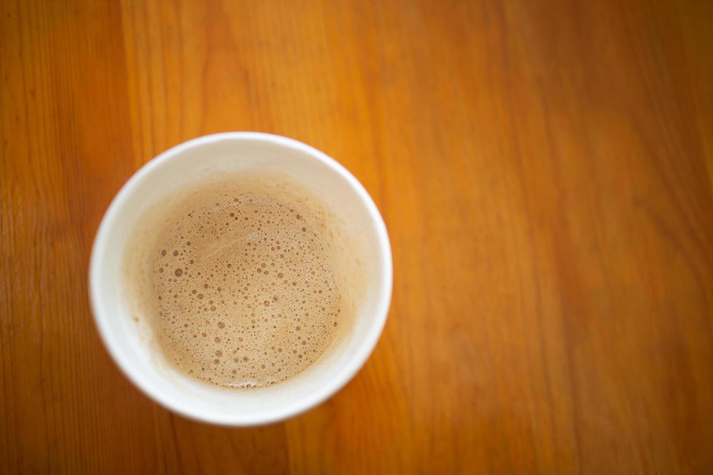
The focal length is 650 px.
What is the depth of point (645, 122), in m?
0.25
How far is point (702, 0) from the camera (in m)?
0.25
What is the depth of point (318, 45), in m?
0.24
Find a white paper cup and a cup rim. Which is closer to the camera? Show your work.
White paper cup: at (239, 162), depth ≈ 19.5 cm
Cup rim: at (240, 416), depth ≈ 16.9 cm
Compare the depths: 16.9 < 19.5
Closer: cup rim
